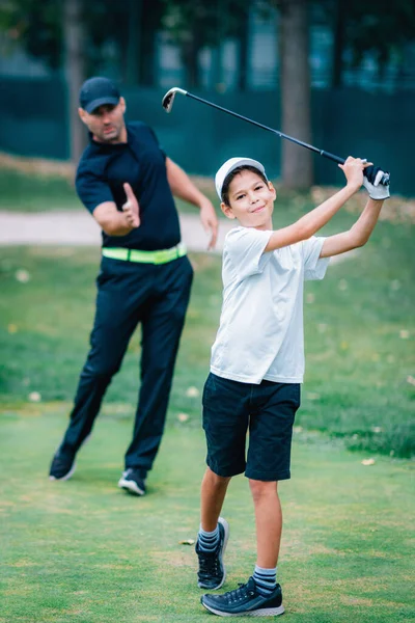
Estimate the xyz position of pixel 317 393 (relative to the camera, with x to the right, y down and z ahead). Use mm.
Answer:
(750, 553, 14130)

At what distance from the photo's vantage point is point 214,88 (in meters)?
45.4

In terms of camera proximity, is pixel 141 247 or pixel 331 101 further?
pixel 331 101

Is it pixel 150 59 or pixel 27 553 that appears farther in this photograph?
pixel 150 59

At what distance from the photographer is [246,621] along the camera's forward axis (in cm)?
696

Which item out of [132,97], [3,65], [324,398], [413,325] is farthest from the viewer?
[3,65]

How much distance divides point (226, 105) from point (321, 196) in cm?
762

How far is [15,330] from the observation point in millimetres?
18523

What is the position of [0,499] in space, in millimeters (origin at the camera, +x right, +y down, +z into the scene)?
(-970, 882, 9752)

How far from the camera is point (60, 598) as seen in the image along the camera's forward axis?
7.29 metres

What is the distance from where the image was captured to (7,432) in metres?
12.5

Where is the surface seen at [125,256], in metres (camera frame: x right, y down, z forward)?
(-0.40, -0.26, 10.09)

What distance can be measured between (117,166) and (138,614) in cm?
353

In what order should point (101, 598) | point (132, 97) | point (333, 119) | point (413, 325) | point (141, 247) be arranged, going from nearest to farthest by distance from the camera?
point (101, 598)
point (141, 247)
point (413, 325)
point (333, 119)
point (132, 97)

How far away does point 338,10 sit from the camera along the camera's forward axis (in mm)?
40002

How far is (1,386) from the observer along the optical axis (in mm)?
14855

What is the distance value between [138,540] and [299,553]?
0.80 meters

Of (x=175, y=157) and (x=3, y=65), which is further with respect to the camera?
(x=3, y=65)

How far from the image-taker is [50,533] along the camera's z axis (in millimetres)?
8835

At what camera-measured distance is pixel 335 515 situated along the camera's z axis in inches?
362

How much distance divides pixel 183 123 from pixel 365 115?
23.3ft

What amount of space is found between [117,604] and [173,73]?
49273 mm

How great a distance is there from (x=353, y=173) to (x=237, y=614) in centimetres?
153
